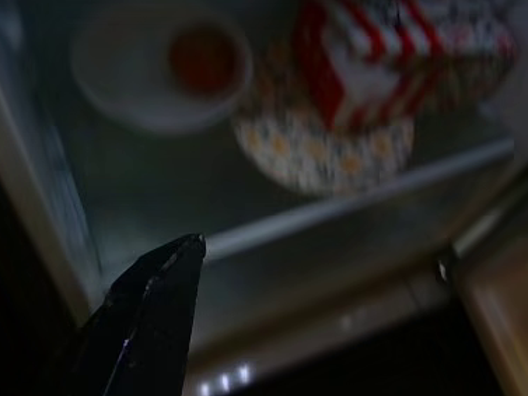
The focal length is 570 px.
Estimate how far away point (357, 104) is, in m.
0.52
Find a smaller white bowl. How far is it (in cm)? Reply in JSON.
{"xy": [158, 65], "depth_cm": 52.0}
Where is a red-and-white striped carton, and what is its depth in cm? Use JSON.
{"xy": [392, 45], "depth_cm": 48.7}
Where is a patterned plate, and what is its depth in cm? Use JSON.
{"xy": [321, 144], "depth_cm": 55.0}
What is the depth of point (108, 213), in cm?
47.8
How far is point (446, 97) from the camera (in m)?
0.58
